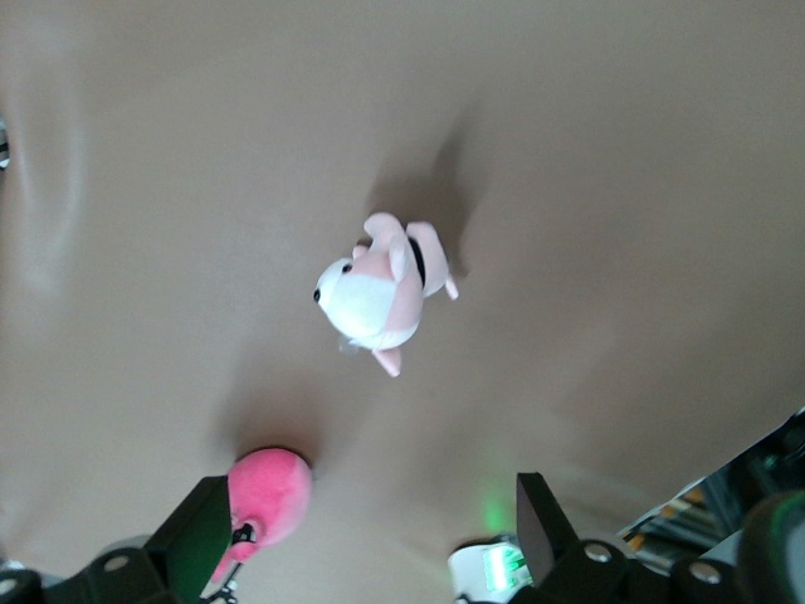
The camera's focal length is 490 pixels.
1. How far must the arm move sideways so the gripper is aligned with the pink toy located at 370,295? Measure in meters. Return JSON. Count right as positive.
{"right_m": -0.021}
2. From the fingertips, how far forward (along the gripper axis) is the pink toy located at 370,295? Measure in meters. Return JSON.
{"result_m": 0.330}
